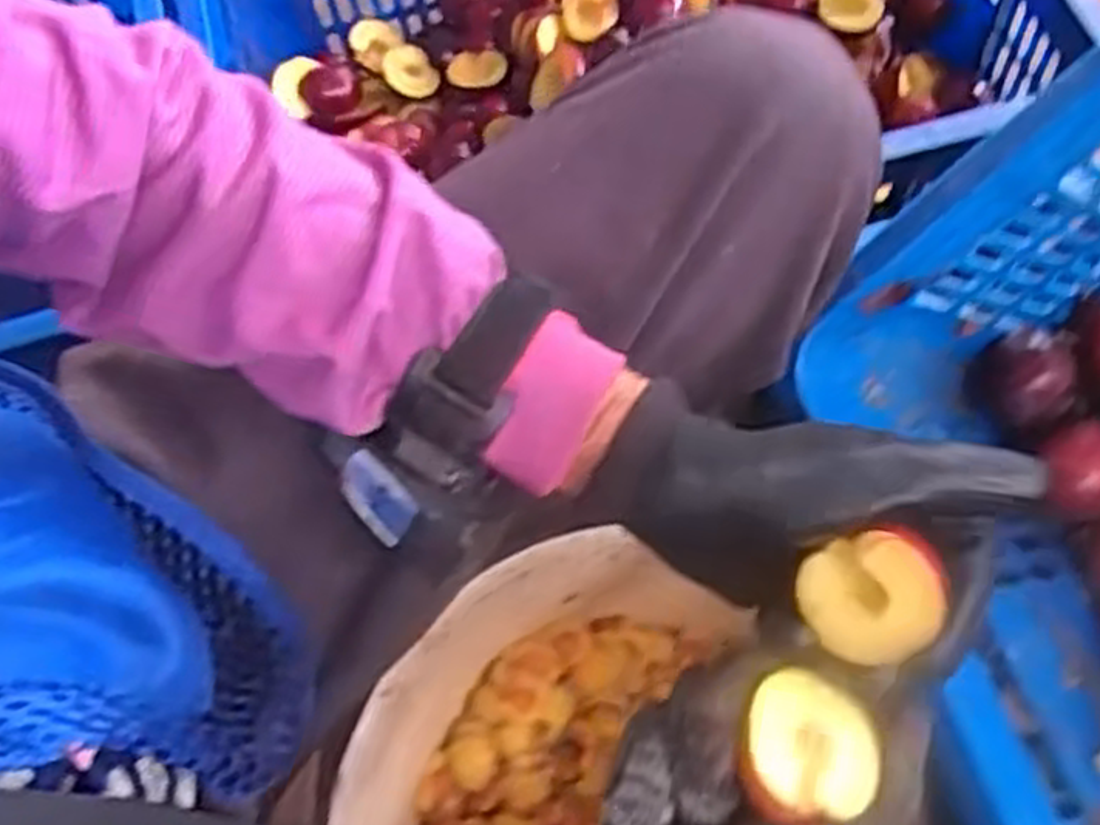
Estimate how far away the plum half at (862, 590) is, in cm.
35.4
